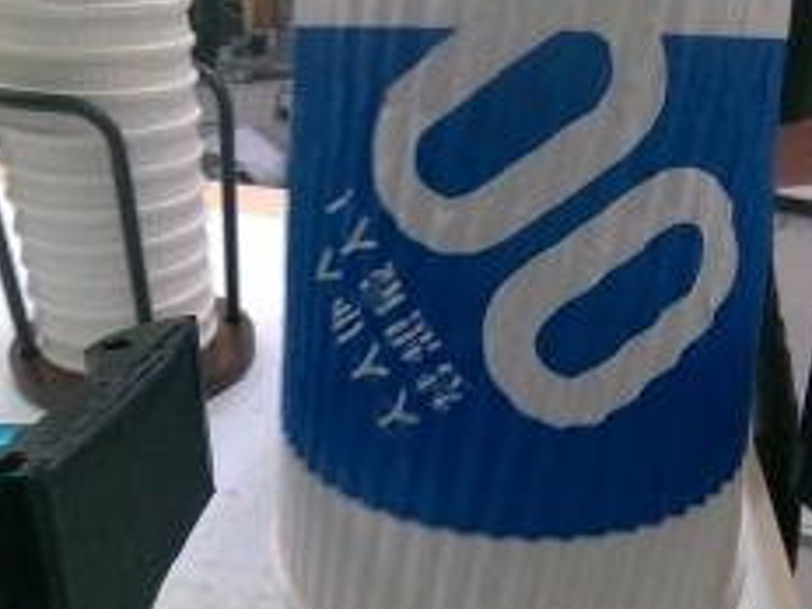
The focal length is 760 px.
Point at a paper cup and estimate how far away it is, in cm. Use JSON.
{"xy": [540, 99], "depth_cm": 7.2}
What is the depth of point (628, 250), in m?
0.076
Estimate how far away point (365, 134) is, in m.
0.077
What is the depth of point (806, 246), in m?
2.368
